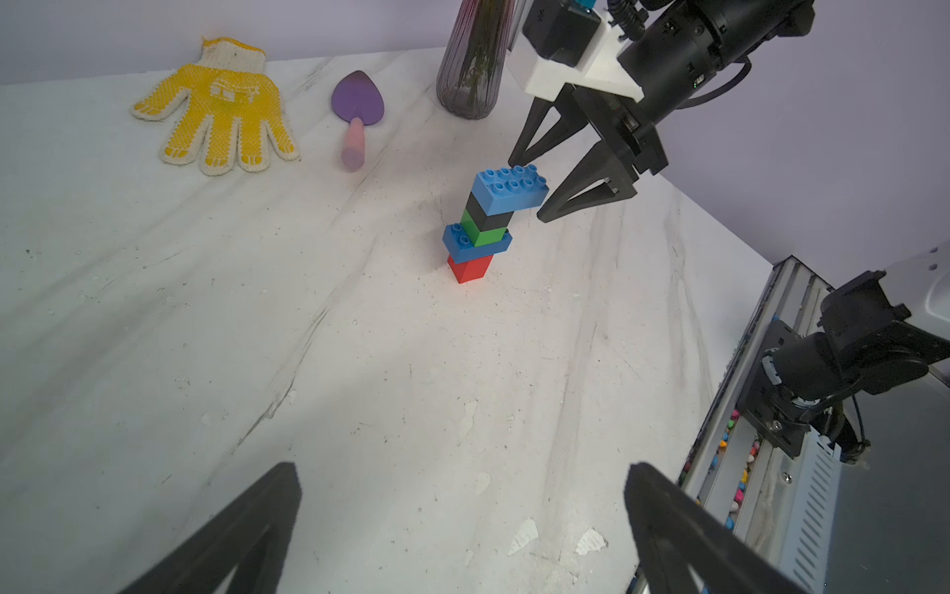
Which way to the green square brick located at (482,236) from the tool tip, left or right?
My answer: right.
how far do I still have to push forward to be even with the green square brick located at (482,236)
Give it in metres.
0.240 metres.
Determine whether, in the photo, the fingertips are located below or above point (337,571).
In the photo, the fingertips are above point (337,571).
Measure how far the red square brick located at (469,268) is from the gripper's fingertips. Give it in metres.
I'd put it at 0.265 metres.
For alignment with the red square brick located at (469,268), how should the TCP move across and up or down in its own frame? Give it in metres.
Move 0.001 metres to the right and 0.049 metres down.
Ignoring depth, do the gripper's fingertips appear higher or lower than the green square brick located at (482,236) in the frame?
In the frame, the gripper's fingertips appear lower than the green square brick located at (482,236).
